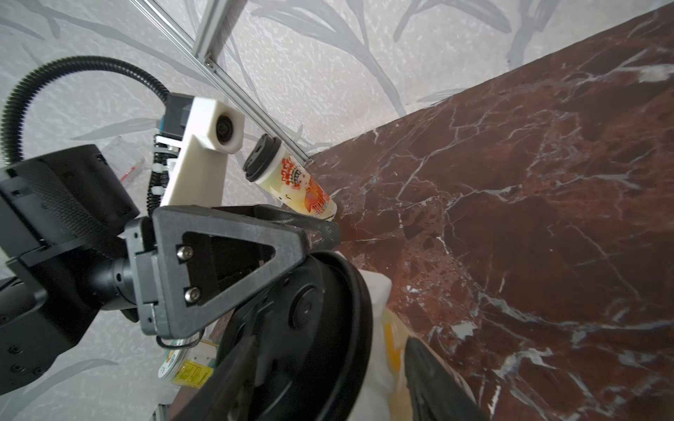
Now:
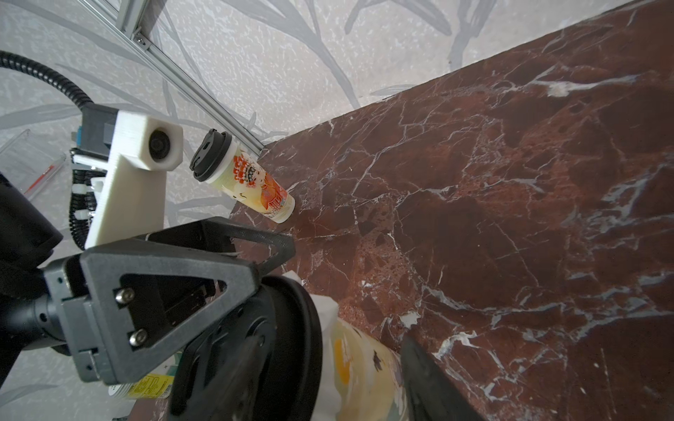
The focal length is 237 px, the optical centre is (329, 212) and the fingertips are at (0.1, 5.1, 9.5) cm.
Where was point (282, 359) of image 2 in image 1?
[329, 326]
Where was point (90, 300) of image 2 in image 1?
[157, 253]
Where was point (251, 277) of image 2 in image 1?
[299, 245]
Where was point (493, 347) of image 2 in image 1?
[576, 370]
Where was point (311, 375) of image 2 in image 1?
[359, 342]
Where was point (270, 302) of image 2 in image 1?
[318, 270]
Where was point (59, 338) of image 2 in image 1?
[129, 300]
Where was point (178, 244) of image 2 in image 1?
[234, 212]
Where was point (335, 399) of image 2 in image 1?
[387, 378]
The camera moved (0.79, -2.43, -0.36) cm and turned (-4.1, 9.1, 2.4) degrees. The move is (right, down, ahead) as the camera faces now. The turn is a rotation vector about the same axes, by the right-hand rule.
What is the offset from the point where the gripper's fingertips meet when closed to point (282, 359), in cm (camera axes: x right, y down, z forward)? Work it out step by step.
Match in image 1: (329, 326)
Lens distortion: small
Corrected for the turn = (329, 326) rotated by (4.1, -9.1, -2.4) degrees = (296, 308)
Shift in y = 308 - 359 = -51 px
Pixels from centre = 308 - 212 = 96 px
Depth = (focal length · move down - pixels from centre · move ahead) / shift = (237 · (-2.43) - 96 · (-0.36)) / (-51) = (-575.91 - (-34.56)) / (-51) = -541.35 / (-51) = 10.6 cm
Right of the camera ≈ -2.1 cm
Down from the camera ≈ 6.1 cm
From the fingertips = (right, down, depth) - fingertips = (-2.1, 6.1, 10.6) - (0.1, 5.1, 9.5) = (-2.2, 1.0, 1.1) cm
Between the fingers? maybe
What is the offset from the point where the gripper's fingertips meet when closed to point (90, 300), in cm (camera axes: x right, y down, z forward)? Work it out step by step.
Match in image 1: (157, 253)
Lens distortion: small
Corrected for the turn = (157, 253) rotated by (4.1, -9.1, -2.4) degrees = (96, 249)
Shift in y = 249 - 300 = -51 px
Pixels from centre = 249 - 212 = 37 px
Depth = (focal length · move down - pixels from centre · move ahead) / shift = (237 · (-2.43) - 37 · (-0.36)) / (-51) = (-575.91 - (-13.32)) / (-51) = -562.59 / (-51) = 11.0 cm
Right of the camera ≈ -11.1 cm
Down from the camera ≈ 3.8 cm
From the fingertips = (right, down, depth) - fingertips = (-11.1, 3.8, 11.0) - (0.1, 5.1, 9.5) = (-11.2, -1.3, 1.5) cm
Between the fingers? no
